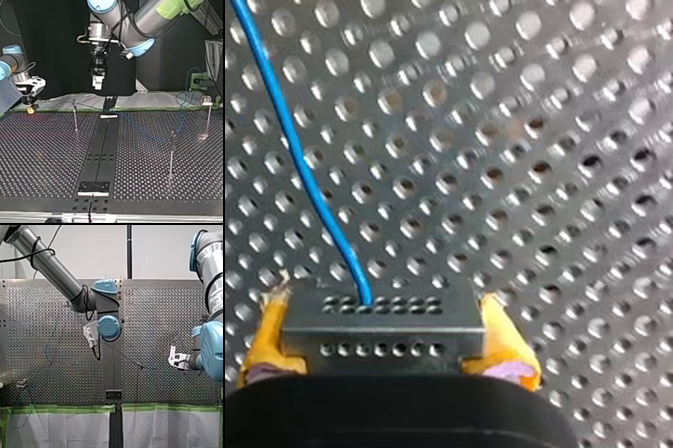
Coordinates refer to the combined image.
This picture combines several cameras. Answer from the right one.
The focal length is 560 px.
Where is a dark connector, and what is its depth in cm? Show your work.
Pixel: (384, 318)
Edge pixels: (281, 326), (481, 326)
Apparent size = 481 − 281 = 200 px
Actual size ≈ 4.0 cm
Distance = focal length × actual size ÷ apparent size = 560 × 4.0 ÷ 200 = 11.2 cm
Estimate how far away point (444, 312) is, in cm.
11.6
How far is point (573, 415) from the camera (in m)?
0.286
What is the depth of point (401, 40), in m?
0.234
